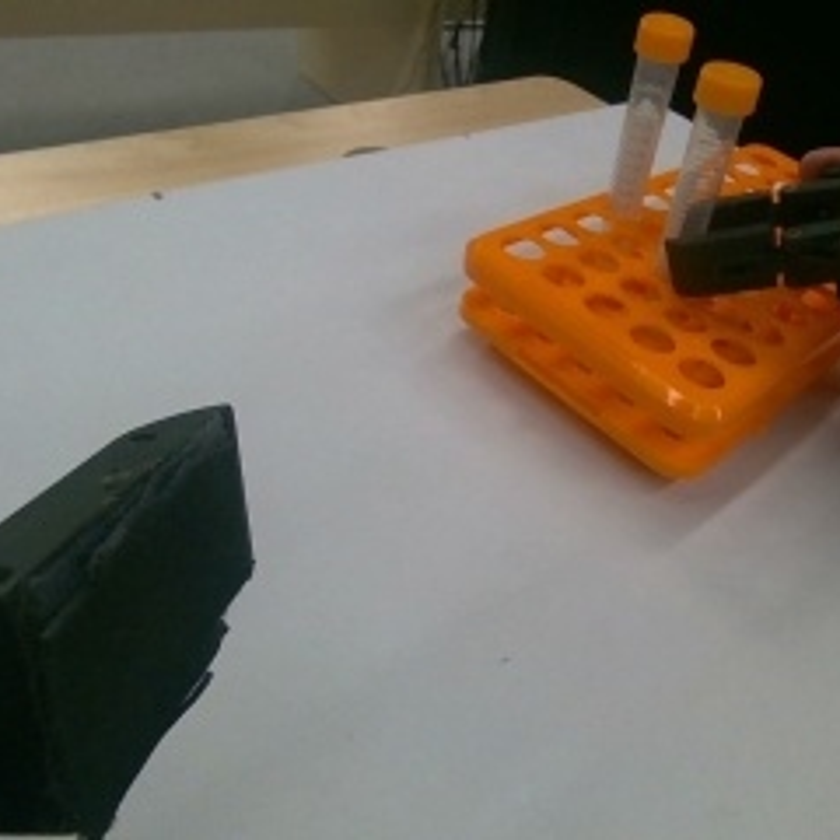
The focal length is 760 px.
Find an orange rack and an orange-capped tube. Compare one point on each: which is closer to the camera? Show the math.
Orange rack: at (677, 369), depth ≈ 26.7 cm
Orange-capped tube: at (656, 85), depth ≈ 29.6 cm
Comparison: 26.7 < 29.6
Closer to the camera: orange rack
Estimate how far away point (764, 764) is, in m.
0.218
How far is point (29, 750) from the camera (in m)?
0.060
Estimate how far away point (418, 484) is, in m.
0.268
